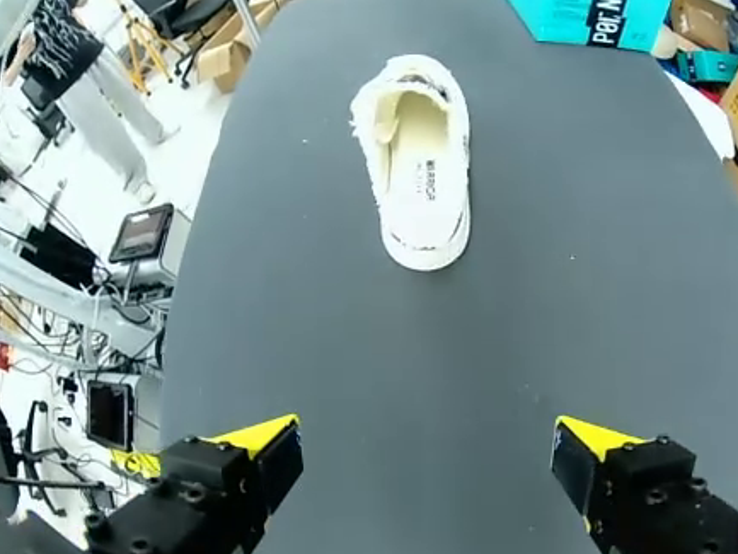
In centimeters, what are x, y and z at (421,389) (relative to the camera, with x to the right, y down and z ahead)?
(4.1, 9.0, 27.4)

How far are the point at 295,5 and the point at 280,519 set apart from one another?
2.894 feet

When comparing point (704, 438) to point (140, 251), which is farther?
point (140, 251)

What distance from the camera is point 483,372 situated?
0.268 meters

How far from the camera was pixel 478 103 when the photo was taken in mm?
380

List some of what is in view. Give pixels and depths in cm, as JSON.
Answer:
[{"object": "shoe", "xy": [420, 161], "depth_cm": 33.5}]

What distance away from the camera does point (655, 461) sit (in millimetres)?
53

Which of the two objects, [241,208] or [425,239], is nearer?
[425,239]

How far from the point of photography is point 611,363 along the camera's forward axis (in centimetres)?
24.3

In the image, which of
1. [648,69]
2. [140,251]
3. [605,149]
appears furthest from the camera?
[140,251]

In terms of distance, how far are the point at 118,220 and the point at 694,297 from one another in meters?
2.277

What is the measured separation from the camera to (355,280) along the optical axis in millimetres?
324

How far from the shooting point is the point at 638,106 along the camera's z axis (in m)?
0.338

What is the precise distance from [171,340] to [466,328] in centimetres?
30.7

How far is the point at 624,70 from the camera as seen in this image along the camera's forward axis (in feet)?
1.205

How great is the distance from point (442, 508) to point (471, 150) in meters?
0.342

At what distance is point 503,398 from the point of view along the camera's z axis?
25.6 cm

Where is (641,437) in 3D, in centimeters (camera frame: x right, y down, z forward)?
(22.1, 13.5, 21.1)
